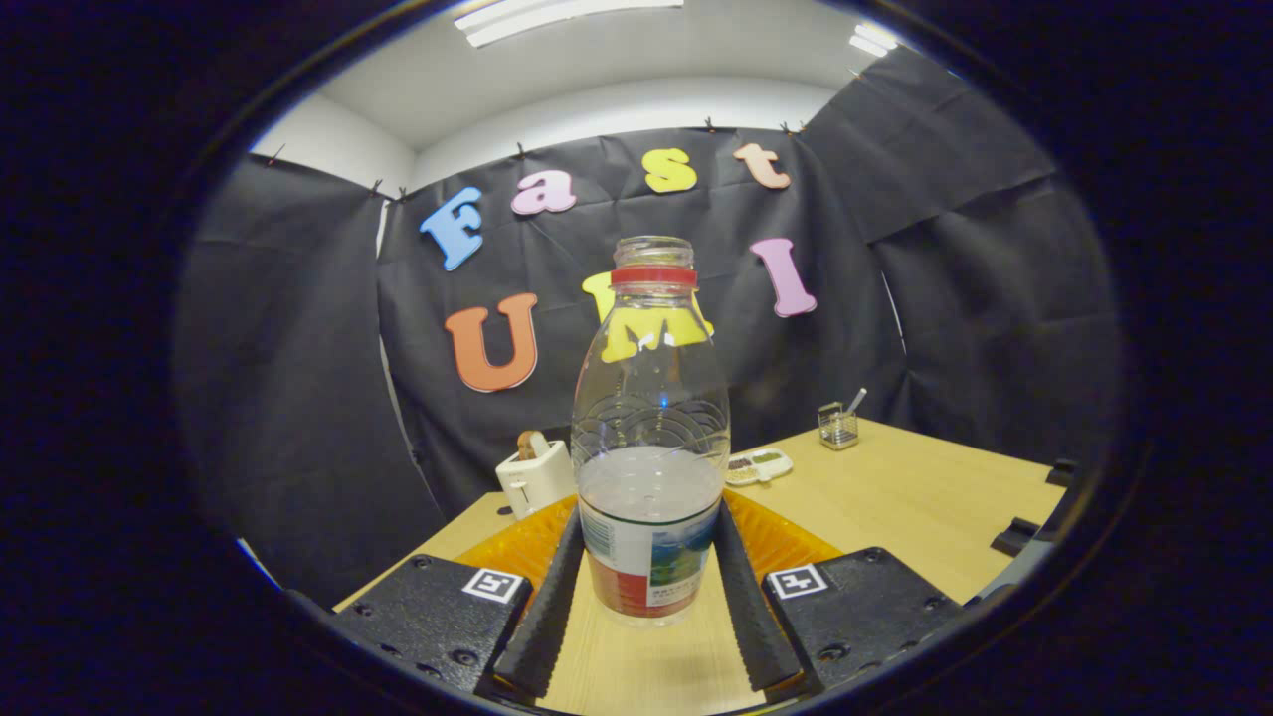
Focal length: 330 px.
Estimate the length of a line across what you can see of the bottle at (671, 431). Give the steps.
Real span ≈ 5.4 cm
Endpoints: (572, 431), (729, 431)
Apparent span = 729 - 572 = 157 px
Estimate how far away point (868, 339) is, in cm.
76.1
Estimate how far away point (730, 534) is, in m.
0.105
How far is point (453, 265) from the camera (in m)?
0.740
